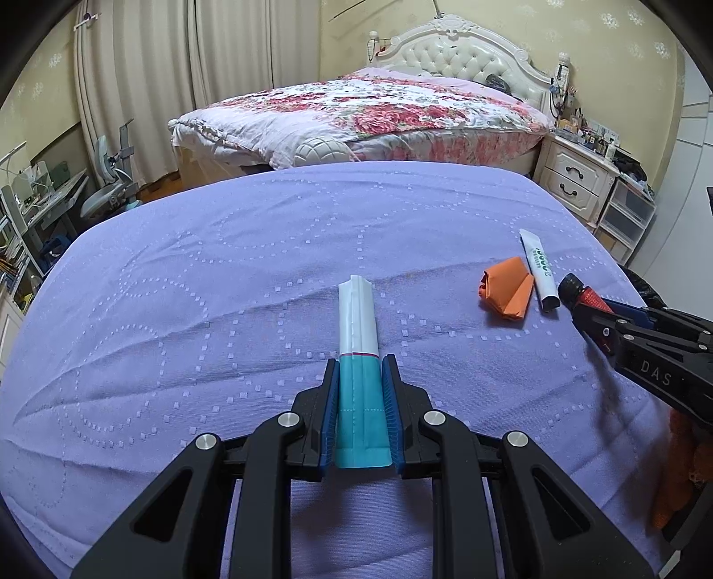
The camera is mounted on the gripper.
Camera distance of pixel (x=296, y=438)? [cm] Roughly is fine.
7 cm
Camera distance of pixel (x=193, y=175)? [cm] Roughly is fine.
136 cm
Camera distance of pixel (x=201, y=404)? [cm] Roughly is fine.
12 cm
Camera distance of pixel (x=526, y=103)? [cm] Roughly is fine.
130 cm
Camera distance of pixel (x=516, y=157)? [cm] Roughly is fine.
103 cm
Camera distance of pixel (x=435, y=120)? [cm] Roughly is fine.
60 cm
